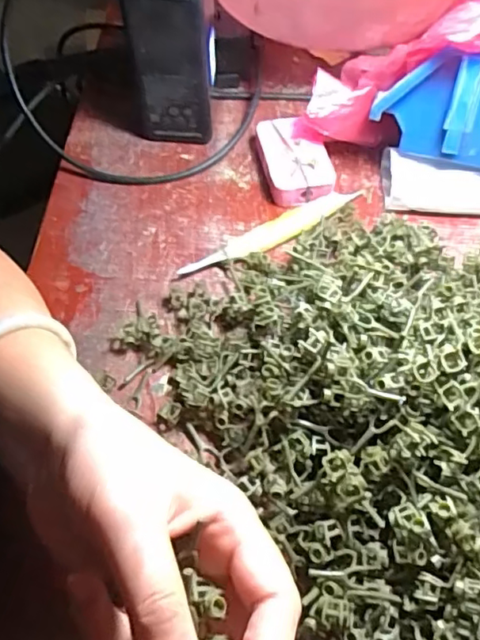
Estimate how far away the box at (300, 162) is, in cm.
43.4
